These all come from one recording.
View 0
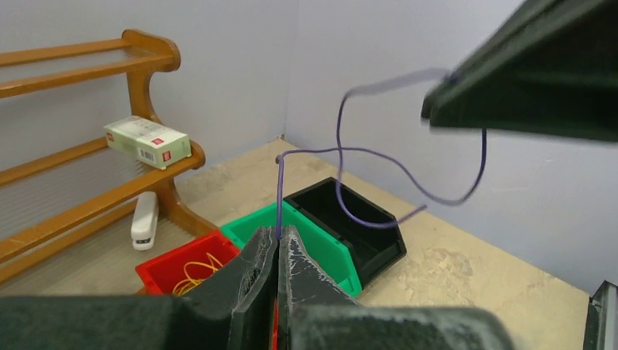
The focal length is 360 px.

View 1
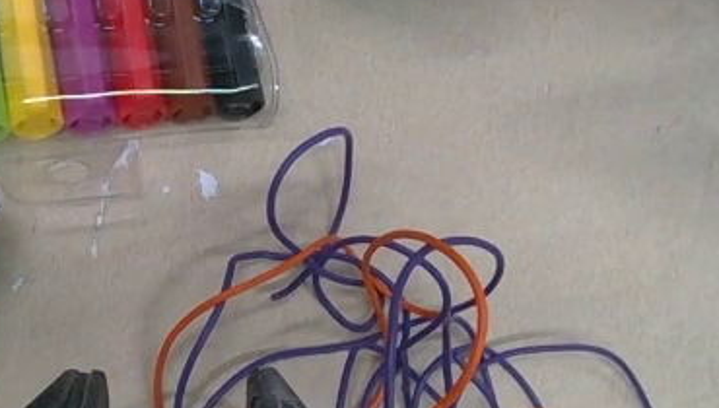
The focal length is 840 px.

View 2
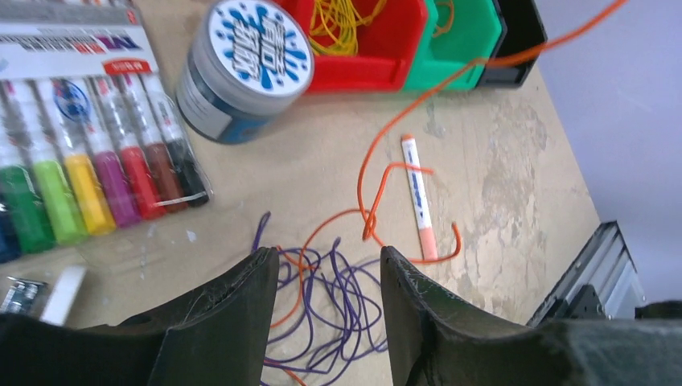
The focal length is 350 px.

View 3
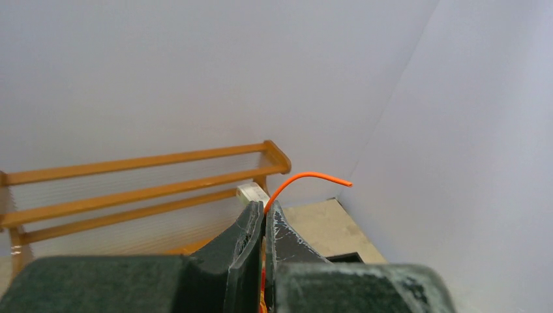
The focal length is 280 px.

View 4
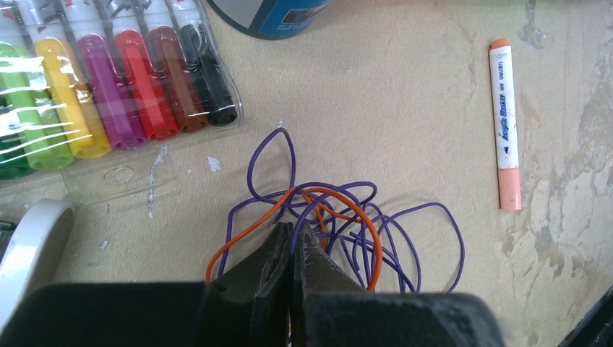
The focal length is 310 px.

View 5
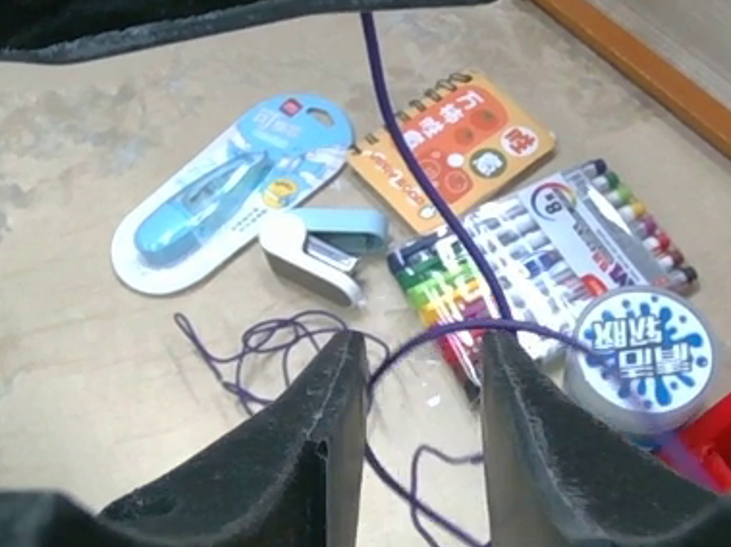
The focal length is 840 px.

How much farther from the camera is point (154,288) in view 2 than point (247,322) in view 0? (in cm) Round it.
13

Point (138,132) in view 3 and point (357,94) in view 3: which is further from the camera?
point (357,94) in view 3

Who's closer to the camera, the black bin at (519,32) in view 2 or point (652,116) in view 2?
black bin at (519,32) in view 2

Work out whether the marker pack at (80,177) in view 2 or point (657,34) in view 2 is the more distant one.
point (657,34) in view 2

